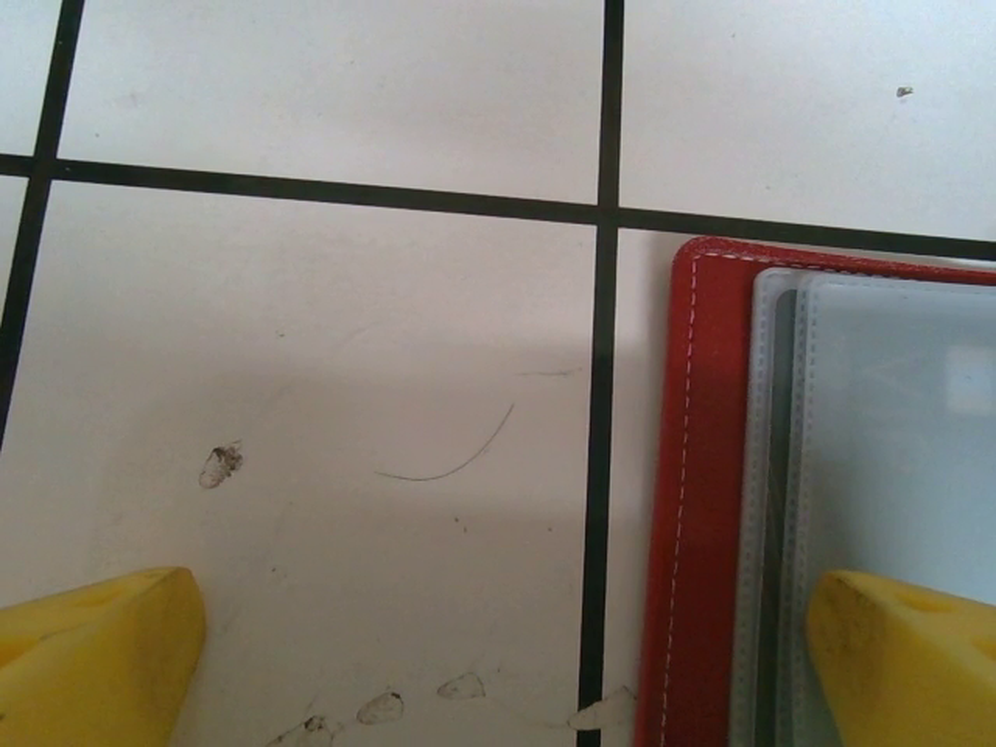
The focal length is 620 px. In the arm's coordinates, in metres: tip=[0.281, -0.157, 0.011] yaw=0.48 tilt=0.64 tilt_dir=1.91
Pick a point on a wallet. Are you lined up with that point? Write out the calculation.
Wallet: pixel (701, 498)
Where the gripper would land if lowered straight down: (499, 593)
Gap right in the picture ≈ 0.032 m
Gap up in the picture ≈ 0.015 m
Picture right, in the arm's axes = (cos(yaw), sin(yaw)) = (cos(0.48), sin(0.48)) = (0.887, 0.462)
Picture up, in the arm's axes = (-sin(yaw), cos(yaw)) = (-0.462, 0.887)
Move = gap right * picture right + gap up * picture up = 0.032 * (0.887, 0.462) + 0.015 * (-0.462, 0.887) = (0.021, 0.028) m
New position = tip + move = (0.281, -0.157) + (0.021, 0.028) = (0.302, -0.129) m
Distance to move = sqrt(0.021^2 + 0.028^2) = 0.035 m
Lined up (within 0.02 m)? 0.035 >= 0.02, so no
